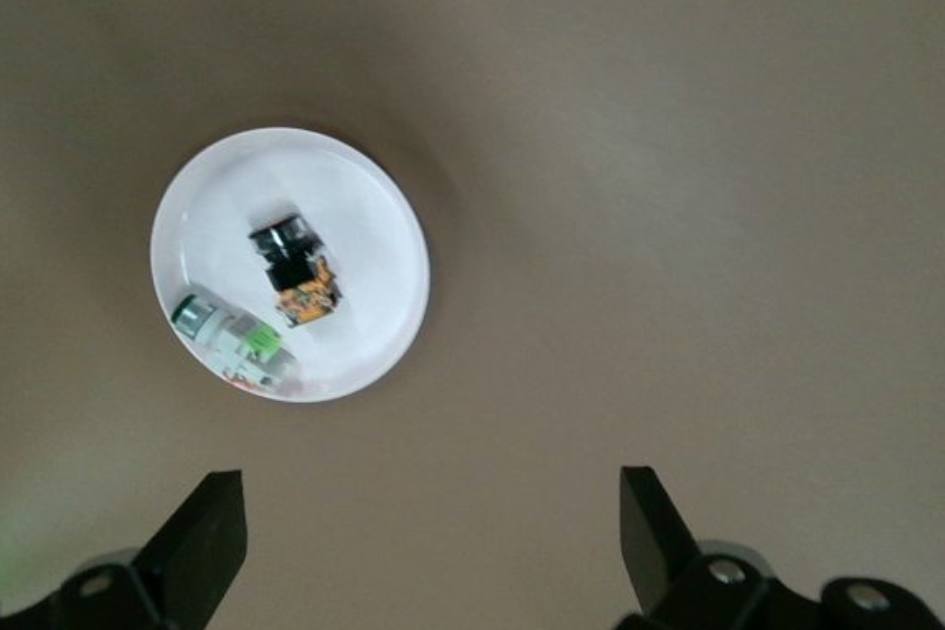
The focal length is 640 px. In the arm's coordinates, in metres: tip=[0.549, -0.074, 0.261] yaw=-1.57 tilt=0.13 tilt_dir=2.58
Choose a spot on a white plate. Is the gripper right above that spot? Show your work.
White plate: at (259, 173)
Spot straight below the gripper: (480, 248)
Gap right in the picture ≈ -0.141 m
Gap up in the picture ≈ 0.051 m
Picture right, in the arm's axes = (cos(yaw), sin(yaw)) = (cos(-1.57), sin(-1.57)) = (0.001, -1.000)
Picture up, in the arm's axes = (-sin(yaw), cos(yaw)) = (1.000, 0.001)
Move = gap right × picture right + gap up × picture up = -0.141 × (0.001, -1.000) + 0.051 × (1.000, 0.001) = (0.051, 0.141) m
Target = tip + move = (0.549, -0.074) + (0.051, 0.141) = (0.600, 0.067) m
Distance to move = √(0.051² + 0.141²) = 0.150 m
Lined up (within 0.02 m)? 0.150 ≥ 0.02, so no
